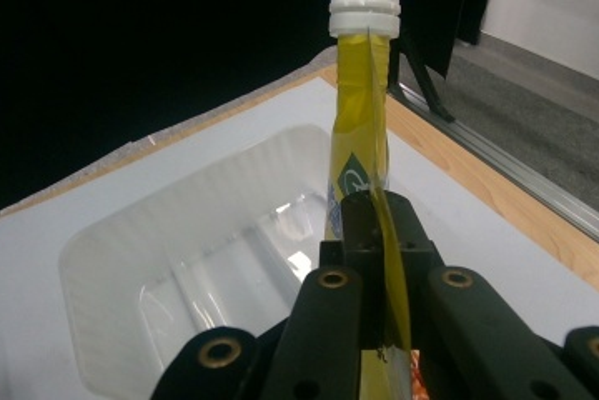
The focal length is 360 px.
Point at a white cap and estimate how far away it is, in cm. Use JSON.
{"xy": [381, 19], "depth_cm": 10.2}
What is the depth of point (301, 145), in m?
0.361
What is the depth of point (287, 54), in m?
1.417
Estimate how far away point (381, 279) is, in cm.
8.1
